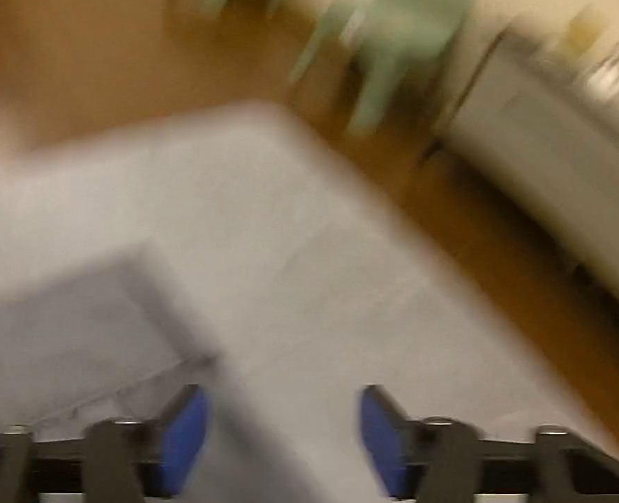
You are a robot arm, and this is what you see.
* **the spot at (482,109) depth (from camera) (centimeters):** 112.9
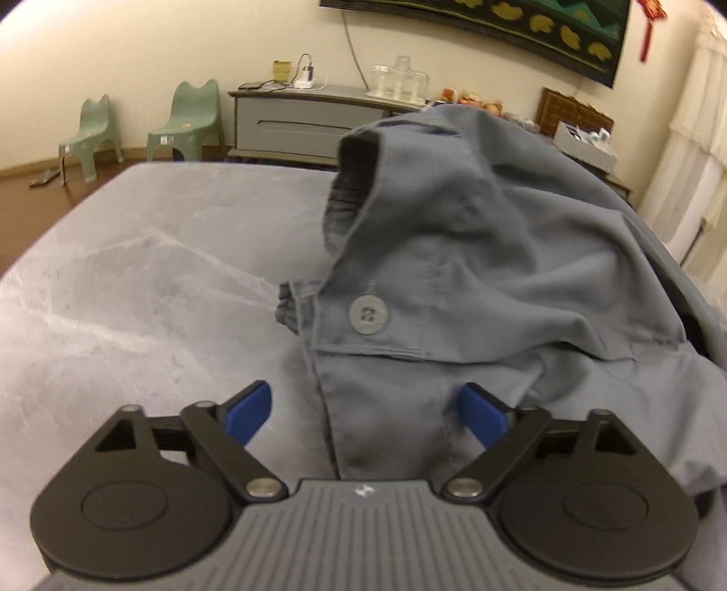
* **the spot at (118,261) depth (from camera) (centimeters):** 21.0
